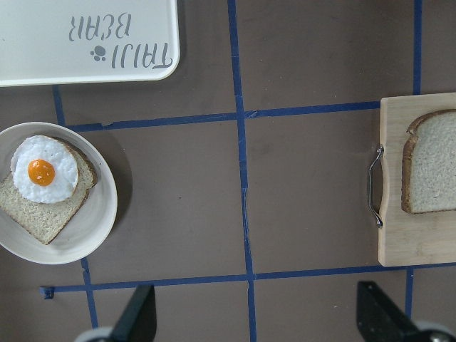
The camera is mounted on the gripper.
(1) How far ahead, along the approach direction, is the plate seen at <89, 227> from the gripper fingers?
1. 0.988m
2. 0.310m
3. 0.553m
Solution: 2
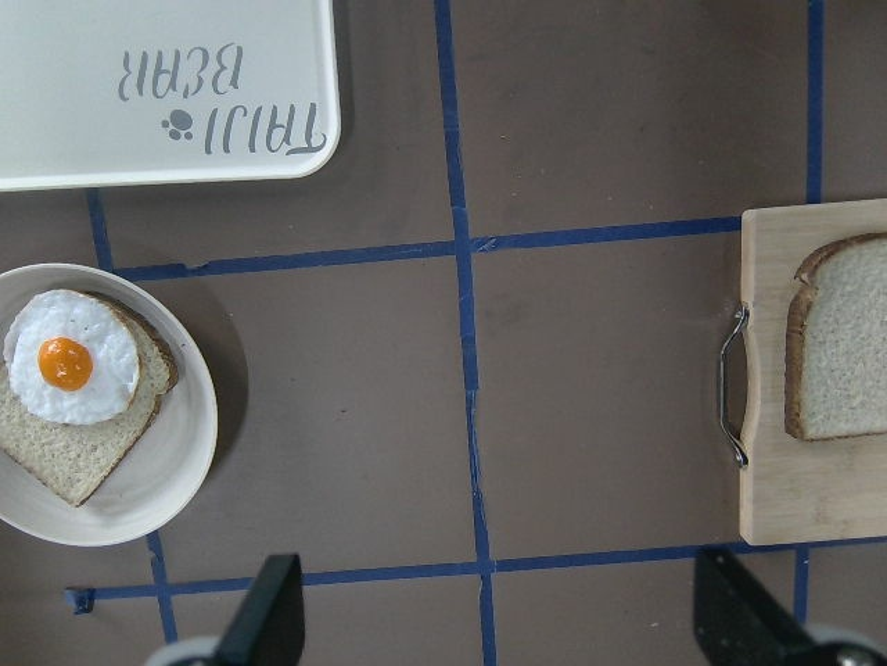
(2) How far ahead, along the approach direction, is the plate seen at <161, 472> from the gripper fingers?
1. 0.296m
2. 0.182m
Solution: 1
